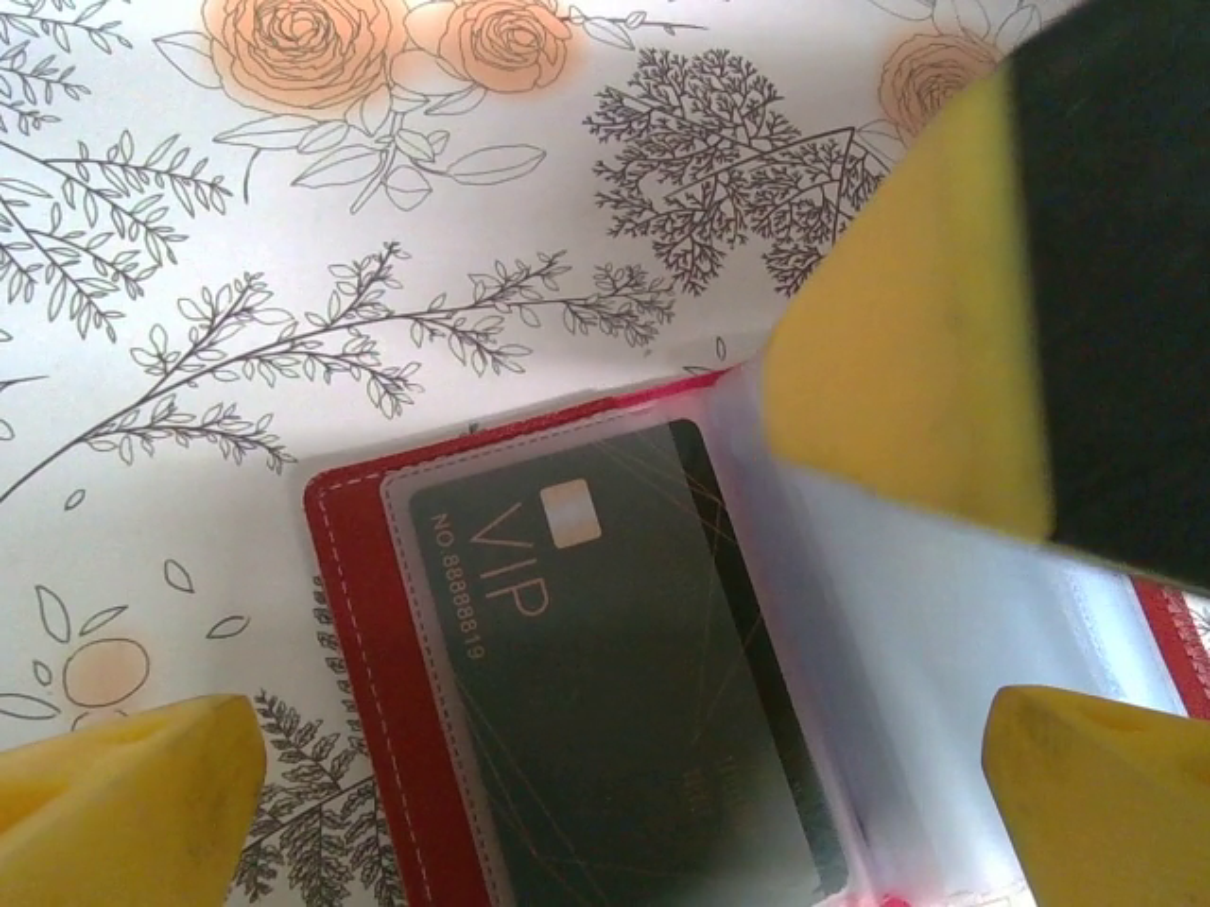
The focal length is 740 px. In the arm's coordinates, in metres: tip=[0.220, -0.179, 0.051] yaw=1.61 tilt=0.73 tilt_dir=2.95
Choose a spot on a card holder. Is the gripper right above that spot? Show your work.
Card holder: at (662, 669)
Where the gripper would land: (586, 704)
Error right in the image ≈ 0.013 m
Error up in the image ≈ 0.004 m
Image right, in the arm's axes = (cos(yaw), sin(yaw)) = (cos(1.61), sin(1.61)) = (-0.039, 0.999)
Image up, in the arm's axes = (-sin(yaw), cos(yaw)) = (-0.999, -0.039)
Move = error right · image right + error up · image up = 0.013 · (-0.039, 0.999) + 0.004 · (-0.999, -0.039) = (-0.005, 0.013) m
Goal = tip + move = (0.220, -0.179) + (-0.005, 0.013) = (0.215, -0.166) m
Distance to move = √((-0.005)² + 0.013²) = 0.014 m
Lined up (within 0.02 m)? 0.014 < 0.02, so yes
